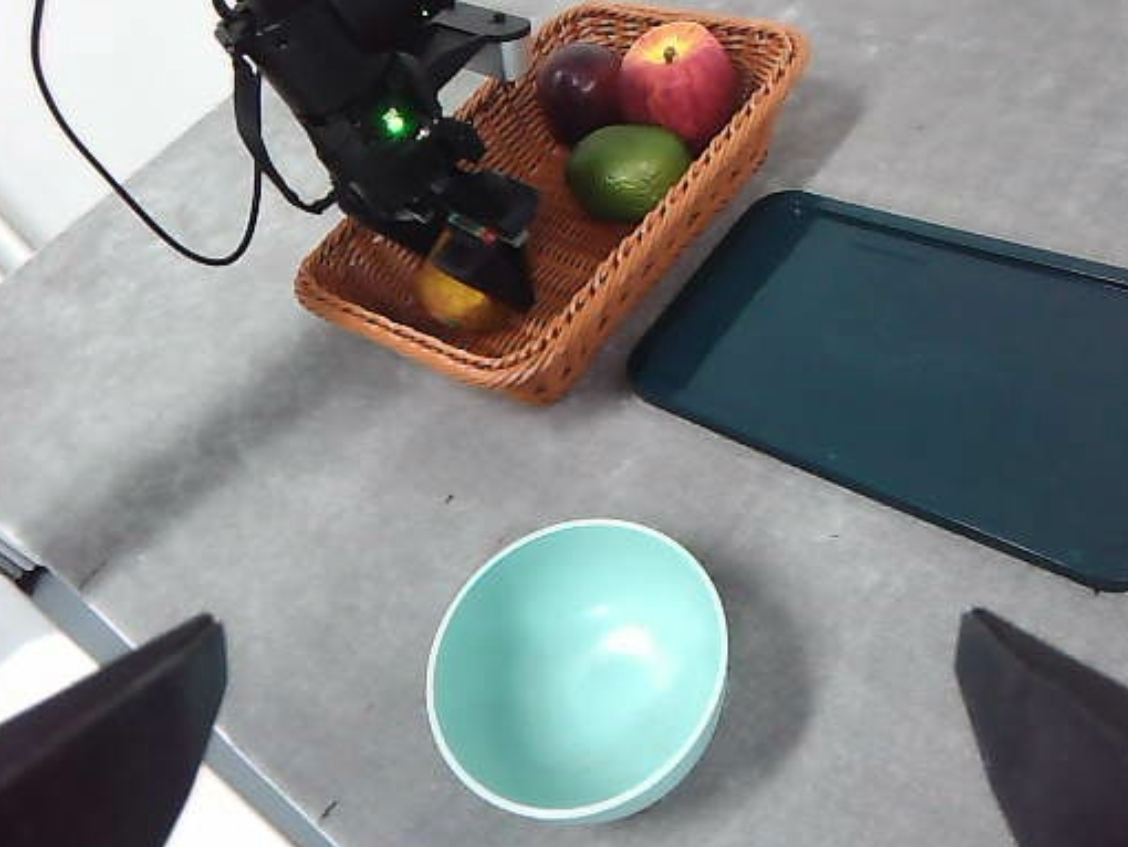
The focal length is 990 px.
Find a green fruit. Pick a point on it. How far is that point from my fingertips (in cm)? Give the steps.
Where the fingertips would meet: at (598, 643), depth ~ 12.3 cm
Green fruit: at (629, 169), depth ~ 55.0 cm
Forward = object depth - fingertip depth = 55.0 - 12.3 = 42.7 cm
Right of the fingertips ~ 2.0 cm
Down from the fingertips ~ -16.0 cm
Total distance = sqrt(forward**2 + right**2 + down**2) = sqrt(42.7**2 + 2.0**2 + (-16.0)**2) = 45.6 cm
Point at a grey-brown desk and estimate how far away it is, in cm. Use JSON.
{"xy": [1014, 76], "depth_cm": 59.0}
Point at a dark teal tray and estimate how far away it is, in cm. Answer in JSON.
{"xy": [952, 374], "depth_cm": 47.0}
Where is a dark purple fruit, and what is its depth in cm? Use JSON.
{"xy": [580, 89], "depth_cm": 59.8}
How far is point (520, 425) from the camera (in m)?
0.533
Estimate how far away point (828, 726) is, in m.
0.392
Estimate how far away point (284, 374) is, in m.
0.615
